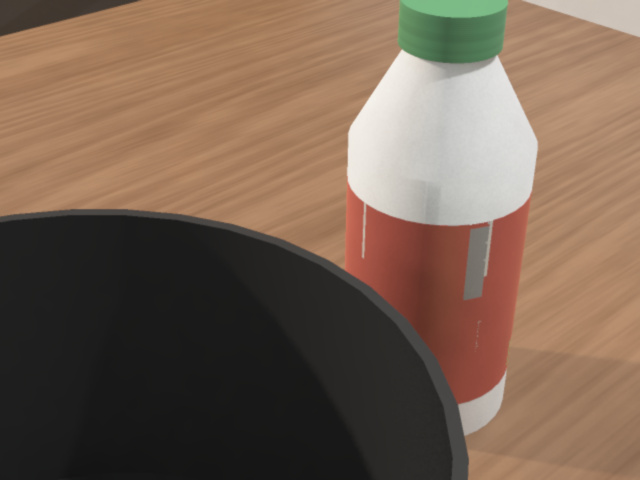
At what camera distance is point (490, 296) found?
11.91 inches

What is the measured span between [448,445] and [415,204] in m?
0.104

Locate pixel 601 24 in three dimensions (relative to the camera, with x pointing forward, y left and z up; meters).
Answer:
(0.663, -0.188, 0.144)

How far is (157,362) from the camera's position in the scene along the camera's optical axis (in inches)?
11.15

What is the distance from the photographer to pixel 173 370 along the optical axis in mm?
284

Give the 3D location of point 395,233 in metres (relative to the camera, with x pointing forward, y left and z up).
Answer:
(0.290, -0.022, 0.002)

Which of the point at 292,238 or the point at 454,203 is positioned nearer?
the point at 454,203

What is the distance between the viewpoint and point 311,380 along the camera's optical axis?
0.260 m

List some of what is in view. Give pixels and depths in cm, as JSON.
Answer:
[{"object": "bottle", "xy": [445, 193], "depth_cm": 27.8}]

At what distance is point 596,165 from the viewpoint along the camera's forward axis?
49.4 centimetres

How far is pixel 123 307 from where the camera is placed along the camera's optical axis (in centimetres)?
27.5

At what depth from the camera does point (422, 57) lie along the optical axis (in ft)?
0.899

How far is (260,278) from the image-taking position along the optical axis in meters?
0.256

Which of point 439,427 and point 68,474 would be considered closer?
point 439,427

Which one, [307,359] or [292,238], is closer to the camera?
[307,359]

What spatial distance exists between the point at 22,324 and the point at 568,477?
174mm

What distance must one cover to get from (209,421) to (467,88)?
0.396ft

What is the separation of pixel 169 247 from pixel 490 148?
9.3 centimetres
